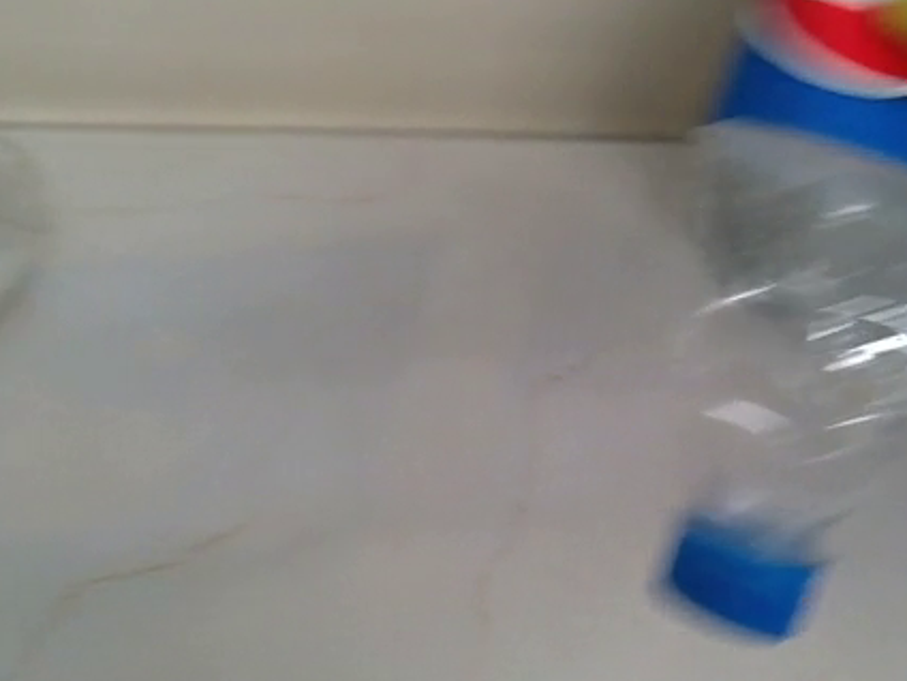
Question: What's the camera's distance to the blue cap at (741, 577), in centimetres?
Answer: I'd say 16cm.

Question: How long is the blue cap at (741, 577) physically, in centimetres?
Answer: It's about 3cm long.

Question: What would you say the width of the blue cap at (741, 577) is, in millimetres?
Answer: 17mm, roughly.

